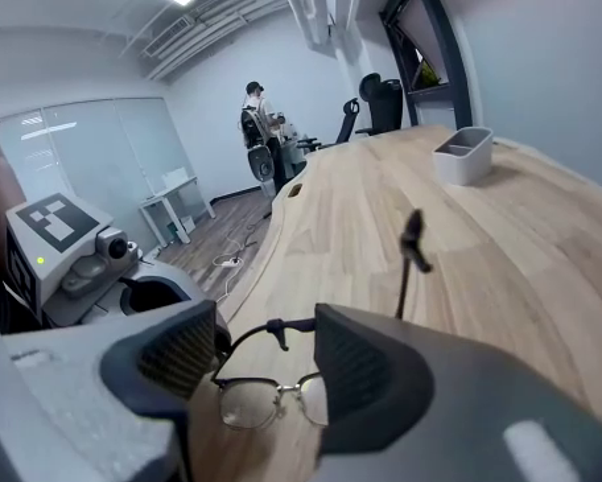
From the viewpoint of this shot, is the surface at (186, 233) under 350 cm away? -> yep
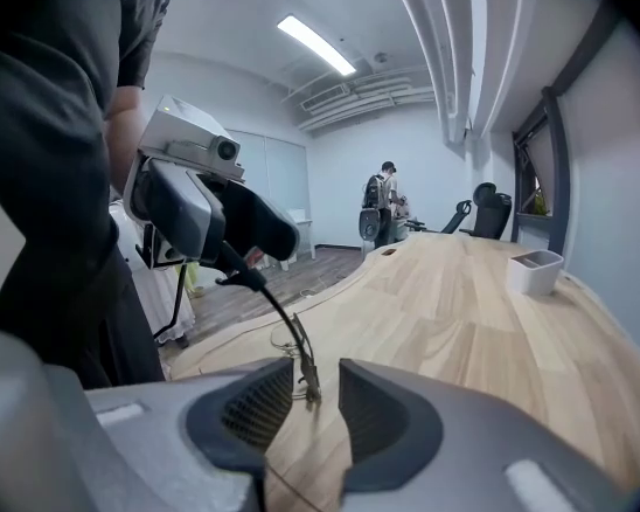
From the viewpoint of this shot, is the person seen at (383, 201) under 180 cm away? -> nope
